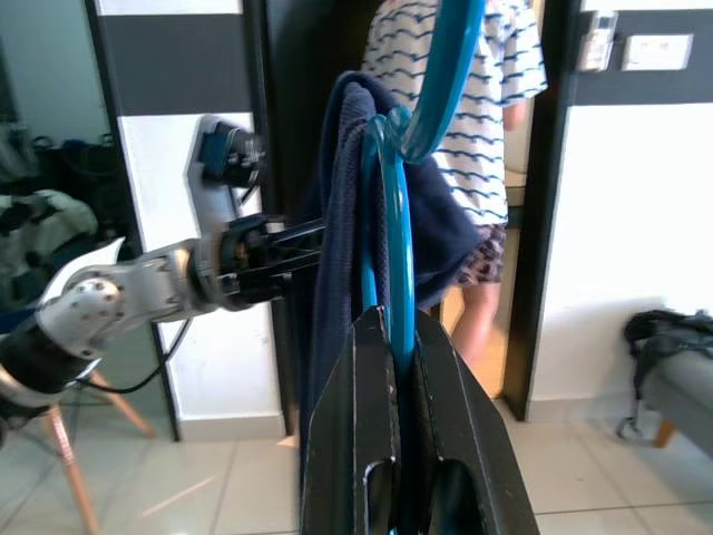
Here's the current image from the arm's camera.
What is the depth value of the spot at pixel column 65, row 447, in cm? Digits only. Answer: 101
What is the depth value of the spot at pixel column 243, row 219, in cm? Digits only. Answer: 32
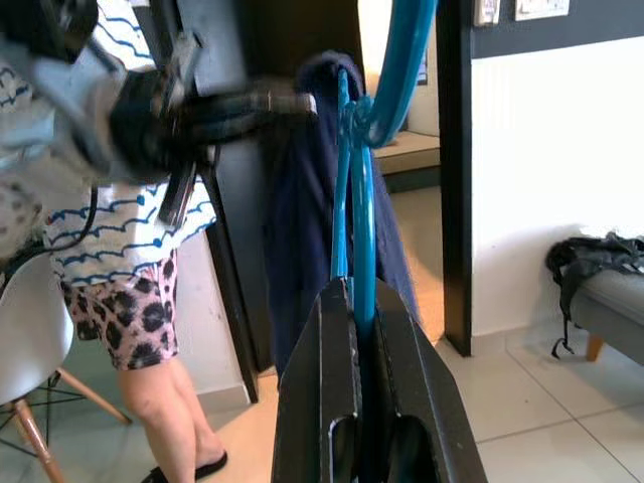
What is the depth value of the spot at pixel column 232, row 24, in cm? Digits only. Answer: 103
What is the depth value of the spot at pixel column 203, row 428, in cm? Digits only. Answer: 105
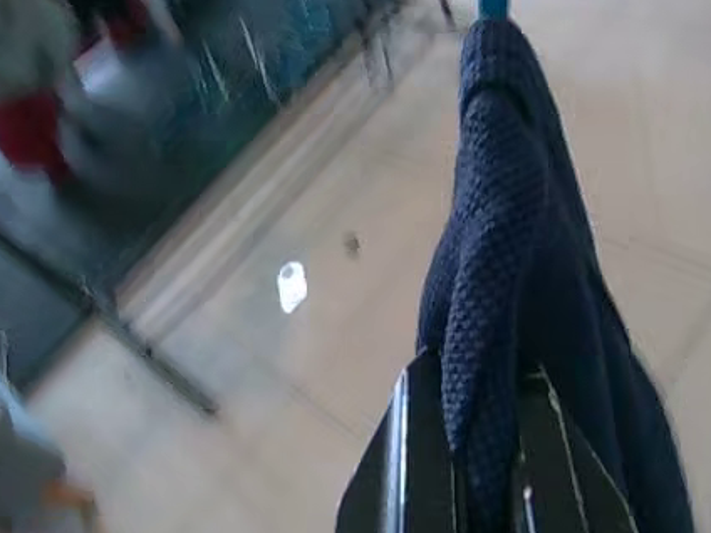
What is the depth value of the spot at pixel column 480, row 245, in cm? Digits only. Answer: 8
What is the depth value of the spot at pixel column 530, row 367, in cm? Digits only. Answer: 8
